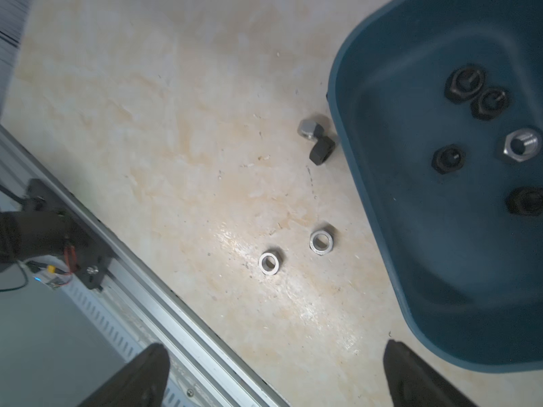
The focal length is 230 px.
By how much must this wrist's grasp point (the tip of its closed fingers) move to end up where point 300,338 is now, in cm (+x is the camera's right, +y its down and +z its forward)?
(3.0, 8.8, 16.0)

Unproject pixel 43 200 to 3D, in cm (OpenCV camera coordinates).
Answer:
(-35.3, -0.3, 36.3)

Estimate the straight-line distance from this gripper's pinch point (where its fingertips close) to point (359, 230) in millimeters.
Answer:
166

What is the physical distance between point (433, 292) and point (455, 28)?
210 millimetres

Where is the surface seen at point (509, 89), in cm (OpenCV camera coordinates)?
(19.6, -8.7, 18.8)

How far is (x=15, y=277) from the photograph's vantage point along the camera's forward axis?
42.0cm

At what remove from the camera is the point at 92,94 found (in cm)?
35.6

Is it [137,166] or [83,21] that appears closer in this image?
[137,166]

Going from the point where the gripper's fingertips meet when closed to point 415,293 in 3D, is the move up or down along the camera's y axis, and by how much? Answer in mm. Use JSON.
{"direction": "down", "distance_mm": 24}

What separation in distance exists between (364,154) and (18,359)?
2.215ft

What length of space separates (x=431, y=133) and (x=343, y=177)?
0.084 m

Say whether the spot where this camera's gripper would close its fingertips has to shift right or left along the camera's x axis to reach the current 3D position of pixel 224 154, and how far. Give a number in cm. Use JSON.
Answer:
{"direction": "left", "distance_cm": 6.0}

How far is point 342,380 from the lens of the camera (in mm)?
236

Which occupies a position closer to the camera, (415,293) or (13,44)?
(415,293)

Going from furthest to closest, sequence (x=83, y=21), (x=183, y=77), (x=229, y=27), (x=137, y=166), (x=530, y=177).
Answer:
(x=83, y=21) → (x=137, y=166) → (x=183, y=77) → (x=229, y=27) → (x=530, y=177)

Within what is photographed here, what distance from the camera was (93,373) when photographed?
0.357m

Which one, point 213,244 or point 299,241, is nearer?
point 299,241

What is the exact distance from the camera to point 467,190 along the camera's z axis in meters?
0.198

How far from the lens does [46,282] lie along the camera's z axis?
363 mm

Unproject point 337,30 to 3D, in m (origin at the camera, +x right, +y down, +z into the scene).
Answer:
(0.067, -0.162, 0.239)

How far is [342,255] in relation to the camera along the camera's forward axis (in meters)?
0.236

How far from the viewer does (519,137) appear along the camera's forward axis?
0.596 feet

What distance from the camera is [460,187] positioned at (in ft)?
0.655

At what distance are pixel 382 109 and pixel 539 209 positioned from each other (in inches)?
5.63

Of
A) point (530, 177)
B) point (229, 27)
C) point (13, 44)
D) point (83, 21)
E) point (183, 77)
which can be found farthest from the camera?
point (13, 44)

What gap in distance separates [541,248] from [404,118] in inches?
5.86

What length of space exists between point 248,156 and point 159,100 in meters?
0.150
